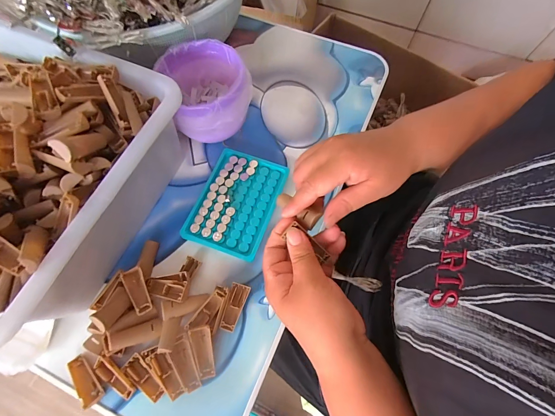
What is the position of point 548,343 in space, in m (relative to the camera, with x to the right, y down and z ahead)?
(0.144, 0.072, 0.150)

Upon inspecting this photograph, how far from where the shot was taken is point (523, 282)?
0.575 feet

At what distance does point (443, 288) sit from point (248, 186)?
0.24m

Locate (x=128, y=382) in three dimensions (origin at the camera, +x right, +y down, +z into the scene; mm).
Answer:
(-150, 176, 285)

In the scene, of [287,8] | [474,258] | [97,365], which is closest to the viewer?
[474,258]

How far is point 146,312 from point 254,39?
446 millimetres

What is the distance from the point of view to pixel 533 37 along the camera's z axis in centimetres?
95.3

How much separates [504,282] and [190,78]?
0.41m

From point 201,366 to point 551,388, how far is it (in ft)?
0.89

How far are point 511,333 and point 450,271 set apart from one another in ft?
0.18

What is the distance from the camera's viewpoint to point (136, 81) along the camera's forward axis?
31.1cm

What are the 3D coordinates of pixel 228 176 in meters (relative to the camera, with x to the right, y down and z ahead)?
(-0.063, -0.041, 0.367)

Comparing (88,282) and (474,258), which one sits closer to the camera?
(474,258)

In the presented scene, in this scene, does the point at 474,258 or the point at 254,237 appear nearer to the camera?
the point at 474,258

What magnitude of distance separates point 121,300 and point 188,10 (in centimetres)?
35.0

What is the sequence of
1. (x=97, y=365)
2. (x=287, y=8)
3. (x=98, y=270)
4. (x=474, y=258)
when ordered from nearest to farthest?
(x=474, y=258) → (x=97, y=365) → (x=98, y=270) → (x=287, y=8)

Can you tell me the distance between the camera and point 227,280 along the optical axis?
334mm

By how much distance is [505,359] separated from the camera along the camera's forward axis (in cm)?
15.6

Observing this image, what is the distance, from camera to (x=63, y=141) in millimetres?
229

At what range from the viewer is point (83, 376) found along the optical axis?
0.959ft

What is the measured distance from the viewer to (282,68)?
458 mm

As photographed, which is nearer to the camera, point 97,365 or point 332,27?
point 97,365

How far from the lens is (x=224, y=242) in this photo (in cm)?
33.9
